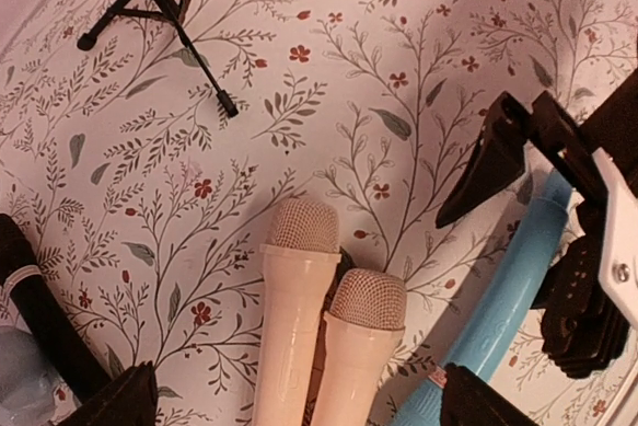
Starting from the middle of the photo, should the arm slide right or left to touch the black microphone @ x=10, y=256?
left

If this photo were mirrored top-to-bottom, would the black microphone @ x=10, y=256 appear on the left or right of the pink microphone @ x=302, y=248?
left

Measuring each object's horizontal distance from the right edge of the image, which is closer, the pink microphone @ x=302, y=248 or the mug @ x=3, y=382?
the pink microphone

